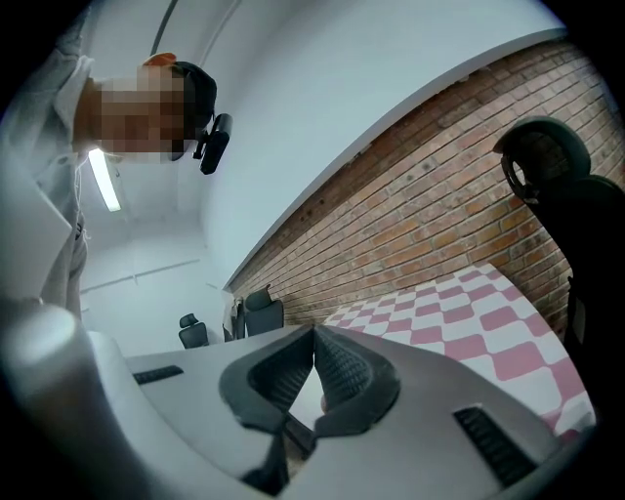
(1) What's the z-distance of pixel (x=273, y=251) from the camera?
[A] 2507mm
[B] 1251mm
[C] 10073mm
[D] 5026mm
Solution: B
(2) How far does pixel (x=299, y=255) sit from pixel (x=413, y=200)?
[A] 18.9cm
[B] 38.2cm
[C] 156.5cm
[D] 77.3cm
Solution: D
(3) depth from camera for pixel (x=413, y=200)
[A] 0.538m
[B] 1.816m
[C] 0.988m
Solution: A
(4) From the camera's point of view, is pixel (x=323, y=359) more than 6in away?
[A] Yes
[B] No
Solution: B
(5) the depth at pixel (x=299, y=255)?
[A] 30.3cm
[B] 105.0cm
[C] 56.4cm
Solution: B
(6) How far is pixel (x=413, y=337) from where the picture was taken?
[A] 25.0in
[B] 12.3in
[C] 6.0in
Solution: B
